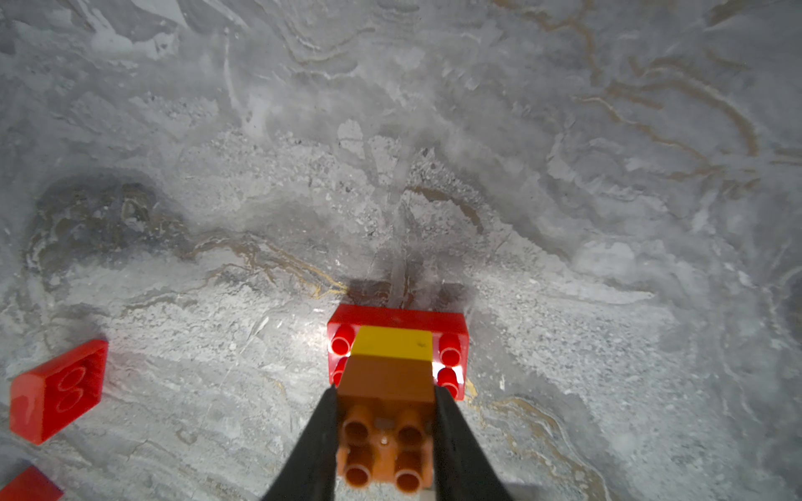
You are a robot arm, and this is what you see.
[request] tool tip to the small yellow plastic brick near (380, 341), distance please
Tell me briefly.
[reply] The small yellow plastic brick near (380, 341) lies roughly 21 millimeters from the fingertips.
